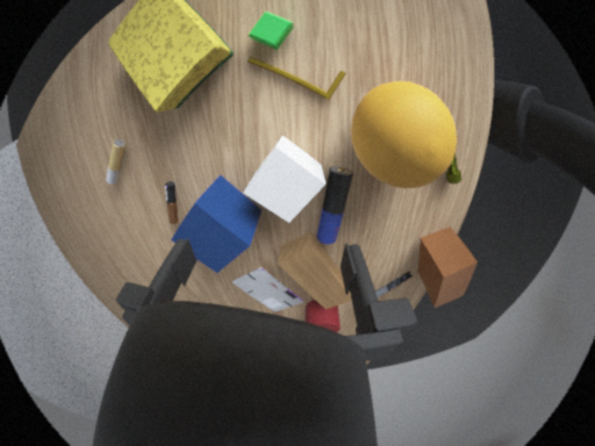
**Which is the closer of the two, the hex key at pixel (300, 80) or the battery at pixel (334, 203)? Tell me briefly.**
The hex key, I think.

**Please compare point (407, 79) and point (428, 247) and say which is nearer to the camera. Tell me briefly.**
That's point (407, 79).

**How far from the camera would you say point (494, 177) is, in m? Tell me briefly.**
0.821 metres from the camera.

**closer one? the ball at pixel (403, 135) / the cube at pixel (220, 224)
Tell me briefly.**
The nearer one is the ball.

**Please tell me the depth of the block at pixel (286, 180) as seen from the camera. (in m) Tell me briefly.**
It's about 0.118 metres away.

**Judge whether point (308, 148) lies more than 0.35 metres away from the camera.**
No

